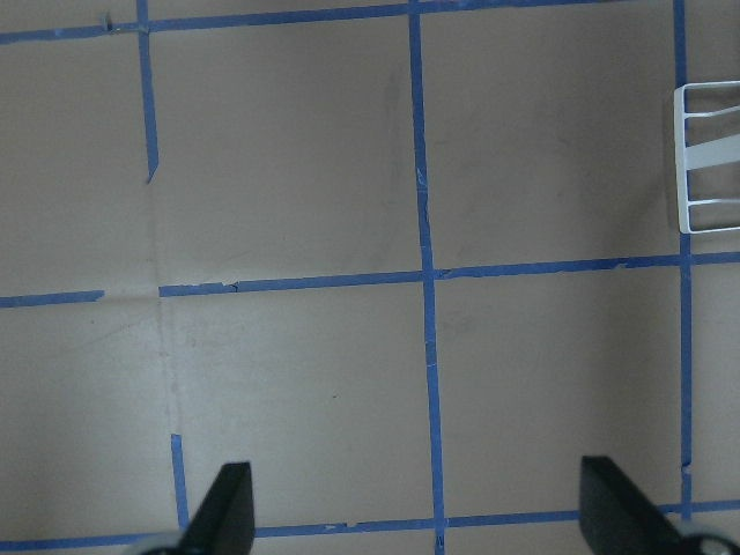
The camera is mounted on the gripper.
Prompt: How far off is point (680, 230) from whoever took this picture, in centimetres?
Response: 49.0 centimetres

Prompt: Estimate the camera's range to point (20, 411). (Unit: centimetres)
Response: 51.1 centimetres

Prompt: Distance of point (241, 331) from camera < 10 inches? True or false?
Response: false

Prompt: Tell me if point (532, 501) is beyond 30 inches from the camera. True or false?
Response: false

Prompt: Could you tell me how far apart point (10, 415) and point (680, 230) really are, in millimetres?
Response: 652 millimetres

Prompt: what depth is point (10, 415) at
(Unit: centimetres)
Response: 51.1 centimetres

